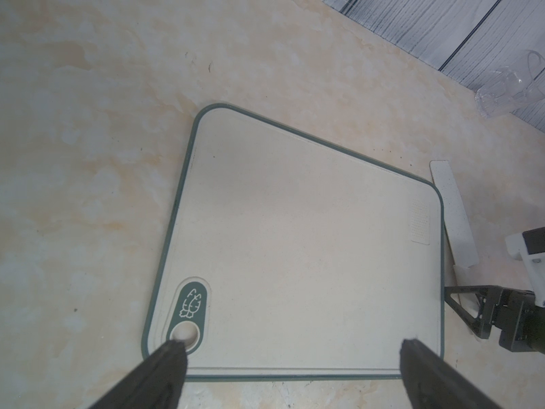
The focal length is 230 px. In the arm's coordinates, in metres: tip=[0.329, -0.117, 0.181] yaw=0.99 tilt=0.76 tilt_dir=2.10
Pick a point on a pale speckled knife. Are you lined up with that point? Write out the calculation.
Pale speckled knife: pixel (453, 209)
Where the gripper would land if lowered straight down: (220, 288)
Error right in the picture ≈ 0.400 m
Error up in the picture ≈ 0.110 m
Picture right, in the arm's axes = (cos(yaw), sin(yaw)) = (cos(0.99), sin(0.99)) = (0.549, 0.836)
Picture up, in the arm's axes = (-sin(yaw), cos(yaw)) = (-0.836, 0.549)
Move = error right × picture right + error up × picture up = 0.400 × (0.549, 0.836) + 0.110 × (-0.836, 0.549) = (0.128, 0.395) m
Goal = tip + move = (0.329, -0.117) + (0.128, 0.395) = (0.457, 0.278) m
Length of the move = √(0.128² + 0.395²) = 0.415 m
Lined up (within 0.02 m)? 0.415 ≥ 0.02, so no
